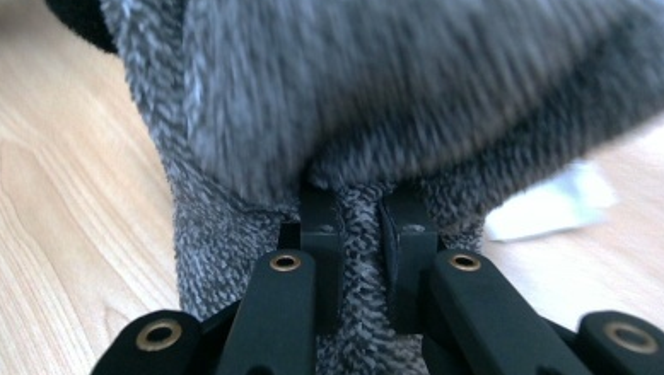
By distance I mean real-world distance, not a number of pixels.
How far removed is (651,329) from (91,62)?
268mm

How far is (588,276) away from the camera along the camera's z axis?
13.4 centimetres

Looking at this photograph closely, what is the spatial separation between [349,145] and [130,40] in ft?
0.167

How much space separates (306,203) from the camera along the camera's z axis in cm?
8.7

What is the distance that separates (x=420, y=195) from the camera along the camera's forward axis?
0.097 meters

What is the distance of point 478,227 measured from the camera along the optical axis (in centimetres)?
11.2

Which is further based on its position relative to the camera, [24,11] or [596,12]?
[24,11]

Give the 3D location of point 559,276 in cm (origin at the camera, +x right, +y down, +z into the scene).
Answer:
(8.1, 3.2, 13.5)

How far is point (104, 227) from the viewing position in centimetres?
17.0

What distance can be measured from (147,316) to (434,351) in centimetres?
5.2

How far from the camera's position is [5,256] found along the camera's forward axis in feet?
0.568

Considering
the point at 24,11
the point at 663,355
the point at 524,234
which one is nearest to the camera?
the point at 663,355

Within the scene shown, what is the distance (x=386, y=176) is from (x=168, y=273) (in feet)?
0.372

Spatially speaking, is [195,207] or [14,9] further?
[14,9]

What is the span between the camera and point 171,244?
161 millimetres

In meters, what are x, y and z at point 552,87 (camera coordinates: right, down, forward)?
(0.044, -0.020, 0.075)

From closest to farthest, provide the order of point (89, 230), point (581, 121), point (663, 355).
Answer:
point (663, 355), point (581, 121), point (89, 230)

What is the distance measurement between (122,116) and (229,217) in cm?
14.0

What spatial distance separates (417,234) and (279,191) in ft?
0.112

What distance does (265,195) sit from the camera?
0.089 meters

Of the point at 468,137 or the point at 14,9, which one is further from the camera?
the point at 14,9

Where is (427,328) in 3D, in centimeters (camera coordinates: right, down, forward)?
(2.0, 2.9, 7.7)

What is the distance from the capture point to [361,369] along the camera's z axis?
82 millimetres
